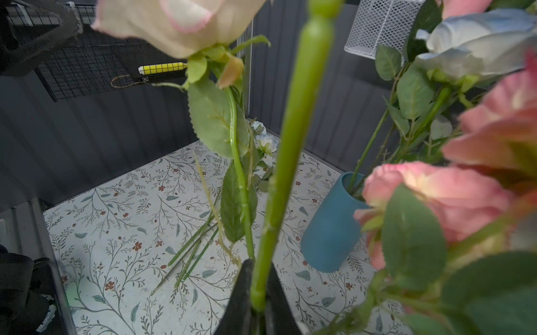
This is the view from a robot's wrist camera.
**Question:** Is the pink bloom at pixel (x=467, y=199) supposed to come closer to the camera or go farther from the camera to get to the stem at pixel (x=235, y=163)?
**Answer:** farther

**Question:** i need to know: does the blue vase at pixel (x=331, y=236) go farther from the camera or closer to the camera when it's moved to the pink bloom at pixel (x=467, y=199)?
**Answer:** closer

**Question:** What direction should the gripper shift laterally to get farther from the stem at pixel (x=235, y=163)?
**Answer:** right

